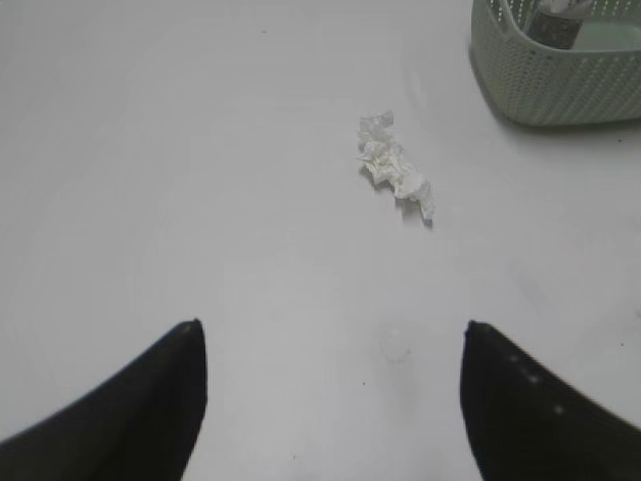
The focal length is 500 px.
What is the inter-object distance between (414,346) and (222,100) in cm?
27.5

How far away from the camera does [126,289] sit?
363 mm

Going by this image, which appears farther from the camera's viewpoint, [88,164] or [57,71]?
[57,71]

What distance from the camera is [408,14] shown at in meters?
0.507

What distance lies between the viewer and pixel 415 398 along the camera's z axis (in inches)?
12.70

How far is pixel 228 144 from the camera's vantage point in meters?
0.428

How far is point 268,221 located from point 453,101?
0.663 ft

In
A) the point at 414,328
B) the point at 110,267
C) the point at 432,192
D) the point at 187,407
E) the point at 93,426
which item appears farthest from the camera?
the point at 432,192

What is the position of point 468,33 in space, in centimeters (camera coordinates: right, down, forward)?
(14.6, -20.5, 49.2)

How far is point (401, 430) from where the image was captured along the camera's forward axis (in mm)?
313

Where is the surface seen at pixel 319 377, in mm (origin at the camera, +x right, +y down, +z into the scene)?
(-1, 89, 330)

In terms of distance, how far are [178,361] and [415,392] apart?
0.822 ft

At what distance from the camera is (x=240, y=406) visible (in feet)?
1.057

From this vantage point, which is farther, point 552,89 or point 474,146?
point 474,146

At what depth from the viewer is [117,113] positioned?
17.65 inches

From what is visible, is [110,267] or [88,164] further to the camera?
[88,164]

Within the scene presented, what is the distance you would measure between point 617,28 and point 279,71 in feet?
1.089

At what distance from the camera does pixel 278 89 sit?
1.506 feet

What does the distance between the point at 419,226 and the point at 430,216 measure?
0.038 feet

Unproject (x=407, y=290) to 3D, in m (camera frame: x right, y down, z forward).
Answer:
(0.062, 0.035, 0.359)

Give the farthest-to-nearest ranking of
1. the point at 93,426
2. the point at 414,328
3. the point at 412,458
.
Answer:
the point at 414,328 > the point at 412,458 > the point at 93,426

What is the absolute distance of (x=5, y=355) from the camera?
1.120 ft

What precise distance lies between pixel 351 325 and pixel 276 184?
0.133 meters
